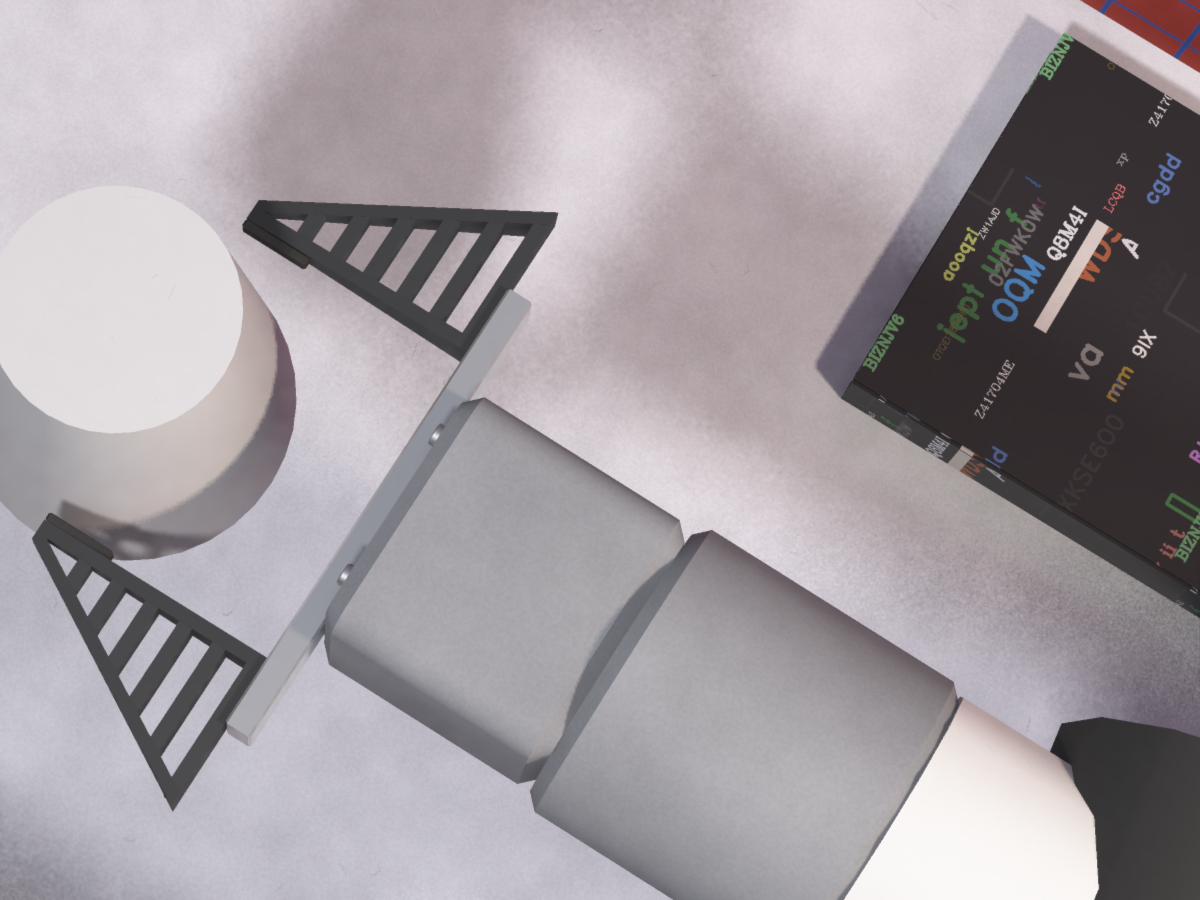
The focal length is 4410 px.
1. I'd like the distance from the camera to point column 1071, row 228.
1.240 meters
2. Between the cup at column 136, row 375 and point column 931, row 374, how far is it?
0.405 meters
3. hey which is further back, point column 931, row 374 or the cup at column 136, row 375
point column 931, row 374
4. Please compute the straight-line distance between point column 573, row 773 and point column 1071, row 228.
0.410 meters
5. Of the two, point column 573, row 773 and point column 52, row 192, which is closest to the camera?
point column 573, row 773
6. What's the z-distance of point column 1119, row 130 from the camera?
1.249 meters
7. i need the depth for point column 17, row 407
0.872 meters
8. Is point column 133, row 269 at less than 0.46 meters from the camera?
no
